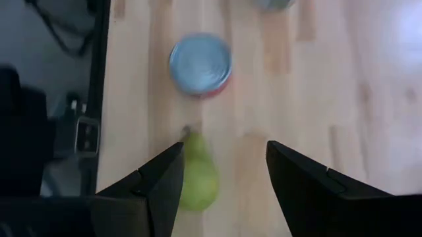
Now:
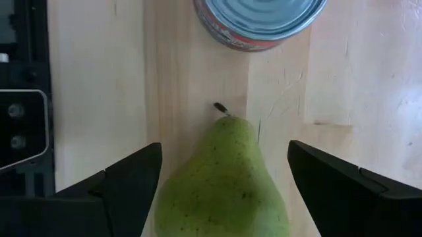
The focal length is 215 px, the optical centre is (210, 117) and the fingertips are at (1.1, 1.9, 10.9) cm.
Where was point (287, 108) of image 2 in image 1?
[227, 127]
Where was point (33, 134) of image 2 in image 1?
[92, 140]
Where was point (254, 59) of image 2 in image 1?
[206, 103]
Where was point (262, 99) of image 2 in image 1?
[211, 123]
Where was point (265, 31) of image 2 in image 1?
[207, 87]
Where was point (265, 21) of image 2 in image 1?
[206, 83]
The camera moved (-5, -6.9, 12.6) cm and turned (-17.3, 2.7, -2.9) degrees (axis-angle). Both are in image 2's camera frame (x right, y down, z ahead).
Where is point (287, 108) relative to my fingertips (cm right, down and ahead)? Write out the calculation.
Match in image 1: (227, 127)
Lens distortion: small
With the camera's turn undone = (227, 127) rotated by (17.3, -2.7, 2.9) degrees = (218, 62)
Parallax in x = 218 - 287 = -69 px
Pixels from centre = 218 - 210 = 8 px
Depth = (focal length * move right - pixels from centre * move ahead) / parallax = (215 * (-5) - 8 * 12.6) / (-69) = (-1075 - 100.8) / (-69) = -1175.8 / (-69) = 17.0 cm
Right of the camera = (x - centre x) * depth / focal length = (287 - 210) * 17.0 / 215 = 6.1 cm
Down from the camera = (y - centre y) * depth / focal length = (108 - 117) * 17.0 / 215 = -0.7 cm
From the fingertips = (right, down, depth) - fingertips = (6.1, -0.7, 17.0) - (1.1, 1.9, 10.9) = (5.0, -2.6, 6.1) cm
Between the fingers? no
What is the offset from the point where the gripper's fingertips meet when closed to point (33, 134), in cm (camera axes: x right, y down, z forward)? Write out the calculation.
Match in image 1: (92, 140)
Lens distortion: small
With the camera's turn undone = (92, 140) rotated by (17.3, -2.7, 2.9) degrees = (77, 68)
Parallax in y = 68 - 134 = -66 px
Pixels from centre = 68 - 117 = -49 px
Depth = (focal length * move down - pixels from centre * move ahead) / parallax = (215 * (-6.9) - (-49) * 12.6) / (-66) = (-1483.5 - (-617.4)) / (-66) = -866.1 / (-66) = 13.1 cm
Right of the camera = (x - centre x) * depth / focal length = (33 - 210) * 13.1 / 215 = -10.8 cm
Down from the camera = (y - centre y) * depth / focal length = (134 - 117) * 13.1 / 215 = 1.0 cm
From the fingertips = (right, down, depth) - fingertips = (-10.8, 1.0, 13.1) - (1.1, 1.9, 10.9) = (-11.9, -0.9, 2.2) cm
Between the fingers? no
